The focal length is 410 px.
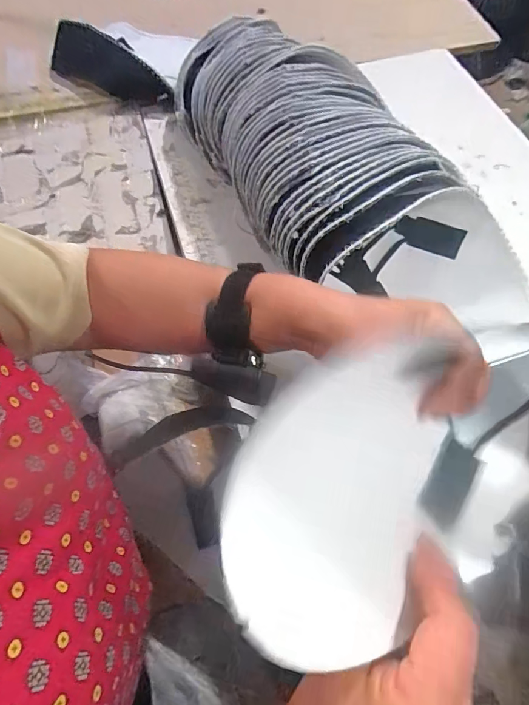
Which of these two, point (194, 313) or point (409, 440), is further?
point (194, 313)

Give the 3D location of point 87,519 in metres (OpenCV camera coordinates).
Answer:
(-0.115, 0.109, 0.266)

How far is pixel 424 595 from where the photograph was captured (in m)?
0.20

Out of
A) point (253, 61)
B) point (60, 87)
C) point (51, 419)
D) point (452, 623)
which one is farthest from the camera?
point (60, 87)

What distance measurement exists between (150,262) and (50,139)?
0.41 meters

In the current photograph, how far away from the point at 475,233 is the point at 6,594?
0.48 meters

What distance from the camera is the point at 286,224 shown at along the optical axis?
1.282 feet

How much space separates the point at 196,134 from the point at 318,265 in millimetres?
294

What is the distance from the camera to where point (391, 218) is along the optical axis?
0.36m

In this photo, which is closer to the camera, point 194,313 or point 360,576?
point 360,576

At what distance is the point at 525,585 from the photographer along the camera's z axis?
26.6cm

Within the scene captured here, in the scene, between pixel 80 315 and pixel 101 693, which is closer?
pixel 101 693

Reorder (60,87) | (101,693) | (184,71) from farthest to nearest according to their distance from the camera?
(60,87), (184,71), (101,693)

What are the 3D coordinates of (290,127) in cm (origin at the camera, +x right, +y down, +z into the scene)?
(2.6, -22.2, 40.4)

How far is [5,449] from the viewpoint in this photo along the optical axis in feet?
0.74

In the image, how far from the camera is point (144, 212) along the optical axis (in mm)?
562

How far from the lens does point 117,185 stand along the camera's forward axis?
0.57m

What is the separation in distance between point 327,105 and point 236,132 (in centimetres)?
10.1

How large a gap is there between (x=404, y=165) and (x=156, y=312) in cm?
26.5

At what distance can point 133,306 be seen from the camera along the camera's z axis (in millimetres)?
336

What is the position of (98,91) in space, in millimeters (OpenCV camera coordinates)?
(-248, -389, 611)

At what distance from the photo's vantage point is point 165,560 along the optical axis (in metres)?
0.40

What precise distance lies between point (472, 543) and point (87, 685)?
0.24 metres
